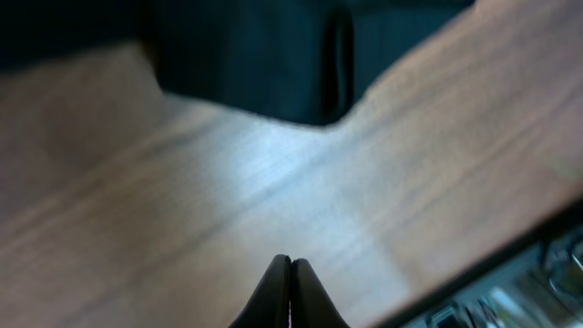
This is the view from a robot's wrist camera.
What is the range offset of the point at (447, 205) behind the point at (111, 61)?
146 millimeters

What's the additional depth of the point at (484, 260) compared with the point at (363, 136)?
177 millimeters

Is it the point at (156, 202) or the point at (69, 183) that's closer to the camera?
the point at (69, 183)

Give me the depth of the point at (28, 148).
131 millimeters

